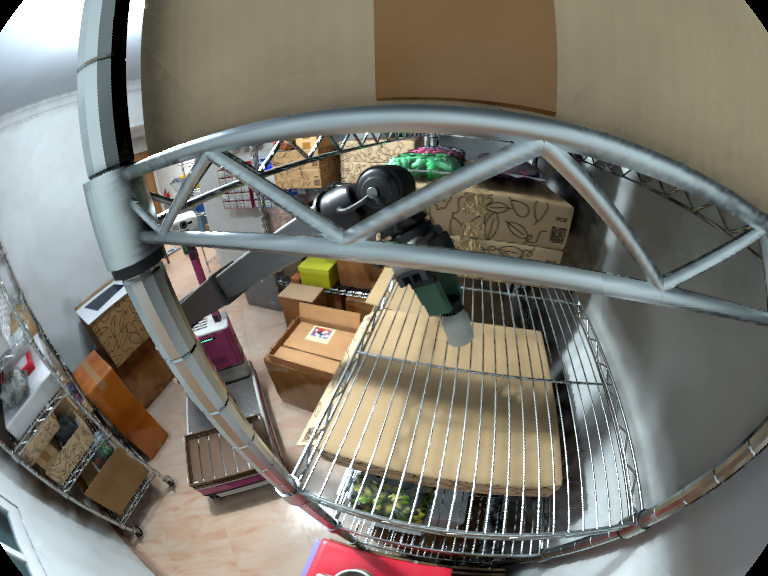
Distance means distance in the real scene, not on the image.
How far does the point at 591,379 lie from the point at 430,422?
1.304 feet

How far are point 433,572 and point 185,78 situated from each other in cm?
74.9

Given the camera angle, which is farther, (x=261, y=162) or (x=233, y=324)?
(x=233, y=324)

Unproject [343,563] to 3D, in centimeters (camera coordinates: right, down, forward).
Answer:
(-8.5, 57.5, 37.2)

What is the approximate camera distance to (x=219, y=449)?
1151 mm

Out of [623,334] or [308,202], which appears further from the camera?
[308,202]

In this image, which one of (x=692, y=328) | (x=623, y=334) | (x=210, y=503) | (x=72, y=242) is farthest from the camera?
(x=72, y=242)

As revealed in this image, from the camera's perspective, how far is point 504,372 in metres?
0.546

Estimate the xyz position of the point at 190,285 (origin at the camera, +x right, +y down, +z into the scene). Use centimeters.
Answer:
(-259.7, -3.4, 311.2)

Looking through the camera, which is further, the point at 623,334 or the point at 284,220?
the point at 284,220

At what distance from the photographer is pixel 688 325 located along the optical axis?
0.221 meters

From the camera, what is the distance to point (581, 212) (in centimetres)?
65.1

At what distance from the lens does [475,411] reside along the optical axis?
1.546ft

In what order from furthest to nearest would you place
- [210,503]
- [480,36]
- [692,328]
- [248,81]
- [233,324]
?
[233,324], [210,503], [692,328], [248,81], [480,36]

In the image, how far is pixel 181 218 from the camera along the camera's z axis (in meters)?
1.018

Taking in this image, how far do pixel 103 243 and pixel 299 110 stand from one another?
0.326 ft

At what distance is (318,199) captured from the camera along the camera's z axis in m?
0.405

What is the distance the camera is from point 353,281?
184.6 cm

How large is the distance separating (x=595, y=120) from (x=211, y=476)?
1686mm

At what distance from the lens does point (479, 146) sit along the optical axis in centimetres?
169.9

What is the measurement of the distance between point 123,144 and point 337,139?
2185 mm

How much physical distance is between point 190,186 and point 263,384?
2.139 metres

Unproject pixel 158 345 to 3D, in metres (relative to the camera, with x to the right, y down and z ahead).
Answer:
(-0.119, 0.030, 0.111)
